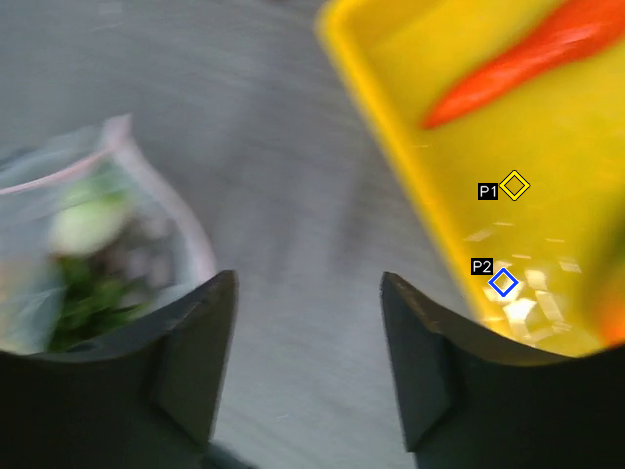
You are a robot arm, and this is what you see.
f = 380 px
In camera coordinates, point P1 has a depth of 276 millimeters.
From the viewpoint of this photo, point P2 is 281 millimeters away.
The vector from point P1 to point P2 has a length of 72 millimeters.
